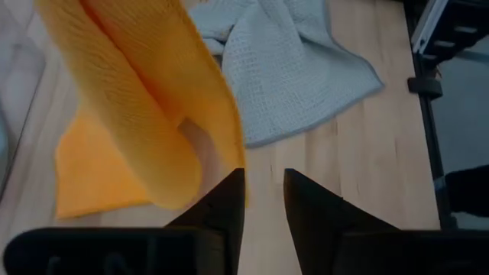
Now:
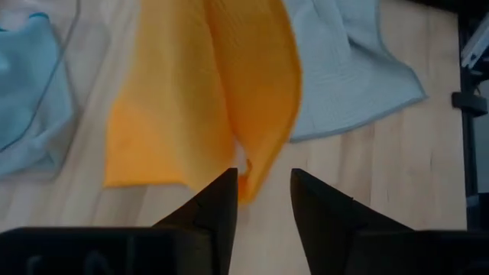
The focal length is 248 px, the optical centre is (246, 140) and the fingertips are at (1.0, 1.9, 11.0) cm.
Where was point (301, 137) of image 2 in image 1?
[262, 141]
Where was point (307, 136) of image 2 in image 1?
[269, 139]
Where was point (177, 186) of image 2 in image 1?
[141, 206]
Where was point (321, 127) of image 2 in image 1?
[283, 128]
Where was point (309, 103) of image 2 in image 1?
[267, 105]
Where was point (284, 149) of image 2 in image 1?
[247, 155]
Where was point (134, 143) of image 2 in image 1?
[85, 168]
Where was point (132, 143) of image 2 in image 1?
[82, 167]
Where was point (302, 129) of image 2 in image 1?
[262, 133]
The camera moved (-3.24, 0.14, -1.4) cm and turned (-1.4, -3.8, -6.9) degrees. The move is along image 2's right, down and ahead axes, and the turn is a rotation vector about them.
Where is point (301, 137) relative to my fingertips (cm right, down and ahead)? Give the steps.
In image 1: (262, 141)
Lens distortion: small
With the camera's turn undone = (262, 141) rotated by (1.4, 3.8, 6.9) degrees = (279, 138)
Parallax in x = 279 - 301 = -22 px
Pixels from centre = 279 - 246 = 33 px
Depth = (focal length × move right - pixels from centre × move ahead) / parallax = (248 × (-3.24) - 33 × (-1.4)) / (-22) = (-803.52 - (-46.2)) / (-22) = -757.32 / (-22) = 34.4 cm
Right of the camera = (x - centre x) × depth / focal length = (301 - 246) × 34.4 / 248 = 7.6 cm
Down from the camera = (y - centre y) × depth / focal length = (137 - 140) × 34.4 / 248 = -0.4 cm
Offset = (right, down, depth) - fingertips = (7.6, -0.4, 34.4) - (1.0, 1.9, 11.0) = (6.6, -2.3, 23.4) cm
Between the fingers? no
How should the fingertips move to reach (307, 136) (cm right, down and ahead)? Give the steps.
In image 1: (269, 139)
Lens distortion: small
With the camera's turn undone = (269, 139) rotated by (1.4, 3.8, 6.9) degrees = (286, 137)
Parallax in x = 286 - 307 = -21 px
Pixels from centre = 286 - 246 = 40 px
Depth = (focal length × move right - pixels from centre × move ahead) / parallax = (248 × (-3.24) - 40 × (-1.4)) / (-21) = (-803.52 - (-56)) / (-21) = -747.52 / (-21) = 35.6 cm
Right of the camera = (x - centre x) × depth / focal length = (307 - 246) × 35.6 / 248 = 8.8 cm
Down from the camera = (y - centre y) × depth / focal length = (136 - 140) × 35.6 / 248 = -0.6 cm
Offset = (right, down, depth) - fingertips = (8.8, -0.6, 35.6) - (1.0, 1.9, 11.0) = (7.8, -2.5, 24.6) cm
Between the fingers? no
